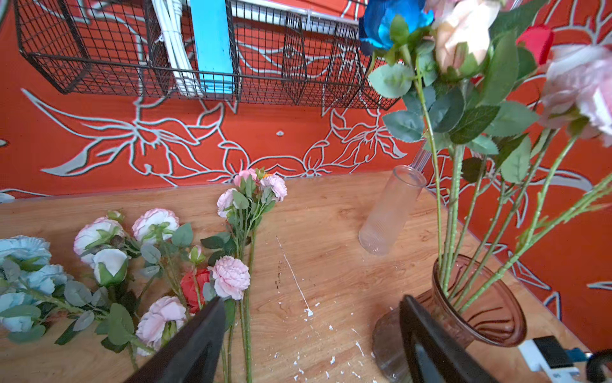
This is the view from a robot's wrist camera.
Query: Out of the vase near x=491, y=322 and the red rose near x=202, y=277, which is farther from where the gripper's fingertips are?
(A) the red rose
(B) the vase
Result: A
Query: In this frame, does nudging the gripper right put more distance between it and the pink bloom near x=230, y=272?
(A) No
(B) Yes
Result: B
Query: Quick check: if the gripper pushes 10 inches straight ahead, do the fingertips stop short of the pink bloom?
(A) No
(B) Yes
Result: A
